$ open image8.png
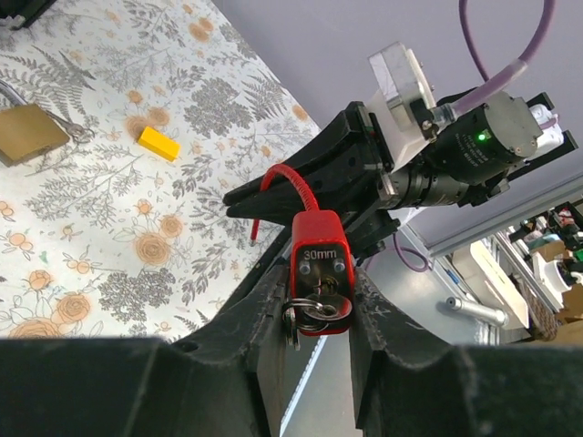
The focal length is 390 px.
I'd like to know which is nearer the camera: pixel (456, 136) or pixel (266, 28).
Pixel (456, 136), it seems.
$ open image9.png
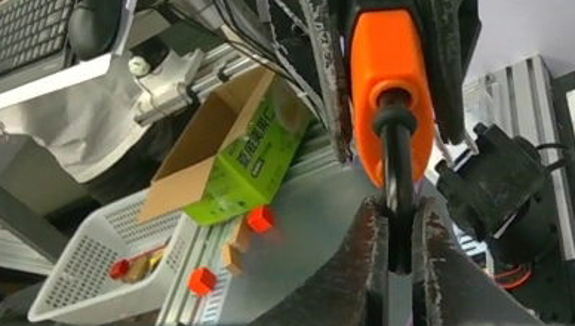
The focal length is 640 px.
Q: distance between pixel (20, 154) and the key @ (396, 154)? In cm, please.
Around 258.0 cm.
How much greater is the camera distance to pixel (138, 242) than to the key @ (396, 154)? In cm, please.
It's 126.6 cm farther away.
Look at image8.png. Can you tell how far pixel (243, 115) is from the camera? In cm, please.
The depth is 69.2 cm.
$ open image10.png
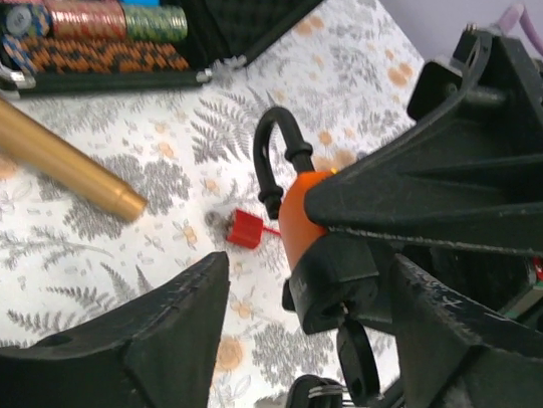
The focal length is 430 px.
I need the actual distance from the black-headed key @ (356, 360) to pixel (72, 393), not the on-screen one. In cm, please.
About 9.0 cm.
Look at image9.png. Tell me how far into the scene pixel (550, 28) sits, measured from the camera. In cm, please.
Looks like 77.5 cm.
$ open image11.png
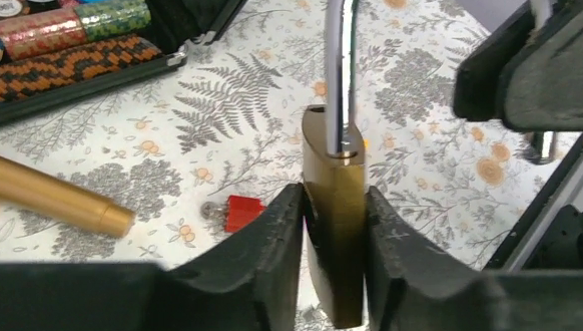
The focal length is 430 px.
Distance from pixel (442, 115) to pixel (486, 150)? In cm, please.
Estimated: 7.5 cm.
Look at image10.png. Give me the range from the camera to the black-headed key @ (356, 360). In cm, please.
The black-headed key @ (356, 360) sits about 12.7 cm away.
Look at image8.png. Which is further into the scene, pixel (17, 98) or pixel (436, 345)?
The more distant is pixel (17, 98).
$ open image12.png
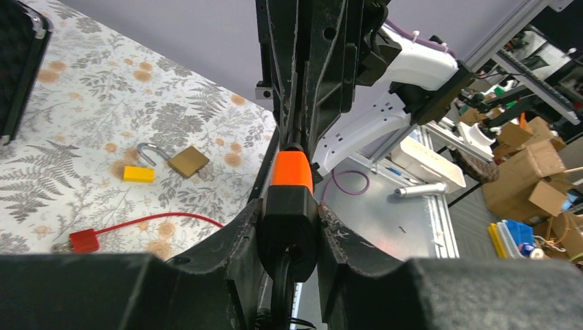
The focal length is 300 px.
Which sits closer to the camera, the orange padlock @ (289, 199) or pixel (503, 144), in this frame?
Going with the orange padlock @ (289, 199).
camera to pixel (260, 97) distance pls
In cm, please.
The depth is 24.4 cm.
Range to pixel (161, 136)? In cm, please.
Around 62.6 cm.
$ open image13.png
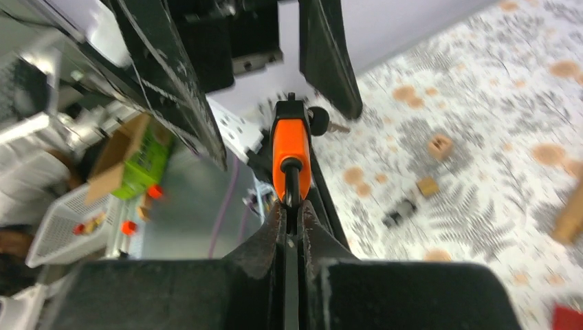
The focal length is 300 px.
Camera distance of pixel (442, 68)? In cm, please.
I'd say 62.9 cm.
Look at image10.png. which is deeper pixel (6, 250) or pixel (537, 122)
That would be pixel (6, 250).
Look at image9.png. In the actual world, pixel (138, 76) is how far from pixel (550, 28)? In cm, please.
Somewhere around 97.2 cm.
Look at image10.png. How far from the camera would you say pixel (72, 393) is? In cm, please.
It's roughly 5.5 cm from the lens.
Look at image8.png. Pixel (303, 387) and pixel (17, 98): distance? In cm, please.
Approximately 47.1 cm.
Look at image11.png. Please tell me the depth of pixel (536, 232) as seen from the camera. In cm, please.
Its depth is about 50.0 cm.
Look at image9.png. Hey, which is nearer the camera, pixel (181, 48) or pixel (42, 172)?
It's pixel (181, 48).
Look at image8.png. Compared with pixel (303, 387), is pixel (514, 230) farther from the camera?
yes
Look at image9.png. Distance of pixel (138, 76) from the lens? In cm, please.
Close to 149.0 cm.
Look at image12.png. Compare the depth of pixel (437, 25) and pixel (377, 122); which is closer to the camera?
Pixel (377, 122) is closest.
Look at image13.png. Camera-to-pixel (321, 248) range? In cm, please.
The depth is 8.5 cm.
